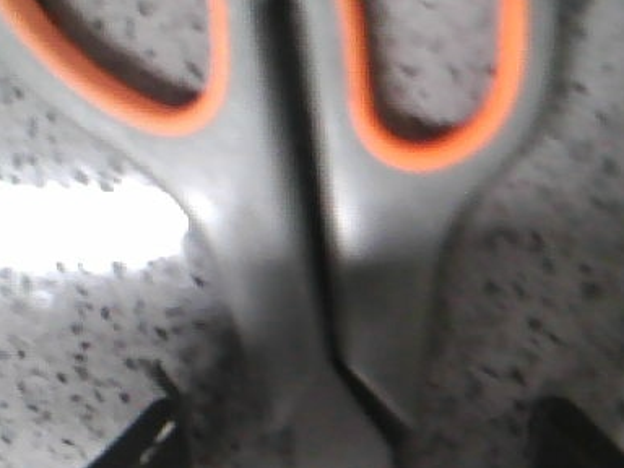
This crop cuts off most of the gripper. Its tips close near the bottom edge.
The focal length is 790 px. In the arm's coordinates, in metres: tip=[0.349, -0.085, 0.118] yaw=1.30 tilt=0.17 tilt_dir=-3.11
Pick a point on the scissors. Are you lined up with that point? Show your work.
Scissors: pixel (325, 233)
Going straight down, the gripper lands at: (372, 447)
Error right in the image: about -0.005 m
Error up in the image: about 0.033 m
Image right, in the arm's axes = (cos(yaw), sin(yaw)) = (cos(1.30), sin(1.30)) = (0.267, 0.964)
Image up, in the arm's axes = (-sin(yaw), cos(yaw)) = (-0.964, 0.267)
Move = error right * image right + error up * image up = -0.005 * (0.267, 0.964) + 0.033 * (-0.964, 0.267) = (-0.033, 0.004) m
Goal = tip + move = (0.349, -0.085) + (-0.033, 0.004) = (0.316, -0.081) m
Distance to move = sqrt((-0.033)^2 + 0.004^2) = 0.033 m
Lined up (within 0.02 m)? 0.033 >= 0.02, so no
